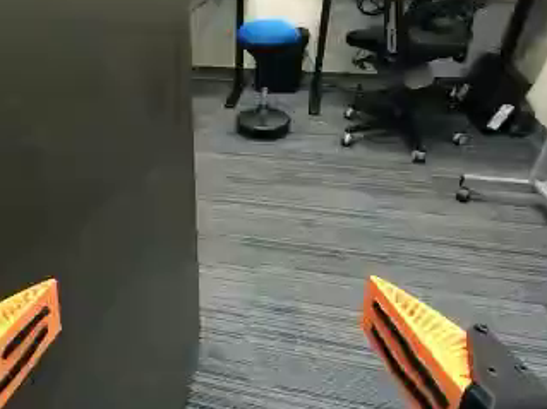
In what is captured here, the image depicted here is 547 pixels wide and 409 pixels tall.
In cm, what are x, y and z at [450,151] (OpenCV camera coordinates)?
(90.2, -28.2, 234.5)

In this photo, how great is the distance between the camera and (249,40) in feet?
6.592

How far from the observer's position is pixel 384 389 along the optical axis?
44.78 inches

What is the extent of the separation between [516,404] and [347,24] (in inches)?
120.72

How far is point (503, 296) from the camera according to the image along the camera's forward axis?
57.85 inches

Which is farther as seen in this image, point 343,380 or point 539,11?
point 539,11

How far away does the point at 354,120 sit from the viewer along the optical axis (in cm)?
261.9

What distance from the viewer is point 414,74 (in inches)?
87.49

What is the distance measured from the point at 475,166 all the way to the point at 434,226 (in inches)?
24.84

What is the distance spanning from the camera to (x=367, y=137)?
2.452m

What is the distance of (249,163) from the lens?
6.908 feet

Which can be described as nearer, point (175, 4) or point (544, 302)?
point (175, 4)

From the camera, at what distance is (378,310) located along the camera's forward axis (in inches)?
7.14

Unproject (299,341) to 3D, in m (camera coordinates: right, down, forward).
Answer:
(0.066, 0.399, 1.230)

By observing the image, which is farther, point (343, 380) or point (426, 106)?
point (426, 106)

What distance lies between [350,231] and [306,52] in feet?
5.751

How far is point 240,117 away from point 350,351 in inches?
61.25
